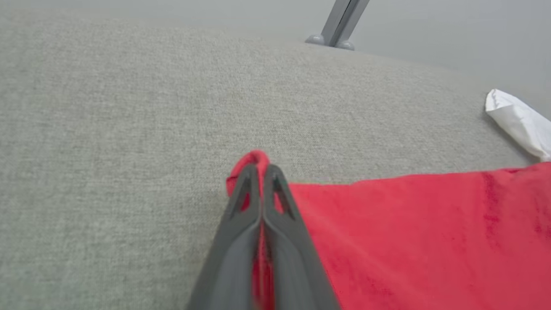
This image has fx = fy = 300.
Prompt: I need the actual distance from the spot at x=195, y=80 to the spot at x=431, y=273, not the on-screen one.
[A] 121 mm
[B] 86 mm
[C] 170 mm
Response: [C] 170 mm

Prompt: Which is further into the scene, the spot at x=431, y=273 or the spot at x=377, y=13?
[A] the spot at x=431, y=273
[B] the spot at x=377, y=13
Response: [B] the spot at x=377, y=13

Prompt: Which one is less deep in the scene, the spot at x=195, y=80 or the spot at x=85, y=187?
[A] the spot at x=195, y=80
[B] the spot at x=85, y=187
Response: [B] the spot at x=85, y=187

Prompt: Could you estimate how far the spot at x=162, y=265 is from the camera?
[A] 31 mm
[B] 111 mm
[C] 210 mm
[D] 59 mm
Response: [B] 111 mm

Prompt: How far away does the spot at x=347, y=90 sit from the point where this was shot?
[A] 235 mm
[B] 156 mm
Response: [A] 235 mm

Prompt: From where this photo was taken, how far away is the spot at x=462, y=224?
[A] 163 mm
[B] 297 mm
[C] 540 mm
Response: [A] 163 mm

